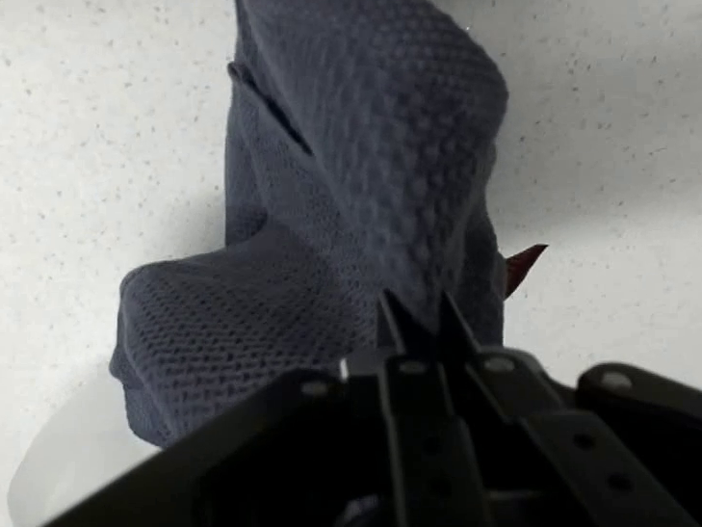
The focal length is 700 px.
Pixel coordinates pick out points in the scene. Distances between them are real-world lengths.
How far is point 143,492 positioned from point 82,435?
447 millimetres

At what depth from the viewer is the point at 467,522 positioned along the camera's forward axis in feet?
0.268

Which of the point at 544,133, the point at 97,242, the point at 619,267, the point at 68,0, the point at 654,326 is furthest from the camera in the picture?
the point at 654,326

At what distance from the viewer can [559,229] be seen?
1.374 feet

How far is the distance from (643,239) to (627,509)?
1.214ft

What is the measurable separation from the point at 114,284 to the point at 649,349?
35.1 cm

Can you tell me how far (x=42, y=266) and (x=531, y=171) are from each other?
291 millimetres

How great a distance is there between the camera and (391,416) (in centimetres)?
10.4

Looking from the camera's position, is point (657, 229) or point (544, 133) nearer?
point (544, 133)

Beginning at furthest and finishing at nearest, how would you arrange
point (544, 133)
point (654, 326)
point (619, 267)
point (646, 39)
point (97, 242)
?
point (654, 326) → point (619, 267) → point (97, 242) → point (544, 133) → point (646, 39)

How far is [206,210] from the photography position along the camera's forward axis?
0.395 meters

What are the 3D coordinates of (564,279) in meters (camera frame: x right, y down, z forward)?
(0.130, 0.010, 0.444)

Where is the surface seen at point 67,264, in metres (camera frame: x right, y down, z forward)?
(-0.172, 0.001, 0.414)

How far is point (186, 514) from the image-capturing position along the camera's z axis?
0.089 metres

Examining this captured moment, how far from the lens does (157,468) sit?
98mm

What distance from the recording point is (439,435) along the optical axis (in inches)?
3.88

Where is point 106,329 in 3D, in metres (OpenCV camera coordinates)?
(-0.161, 0.043, 0.449)

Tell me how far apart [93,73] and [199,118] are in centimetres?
5.6

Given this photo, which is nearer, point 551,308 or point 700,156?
point 700,156

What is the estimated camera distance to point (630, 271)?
1.449 ft

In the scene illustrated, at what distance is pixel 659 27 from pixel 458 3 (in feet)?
0.315

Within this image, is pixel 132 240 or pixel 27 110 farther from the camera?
pixel 132 240

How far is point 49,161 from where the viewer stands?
36.9cm
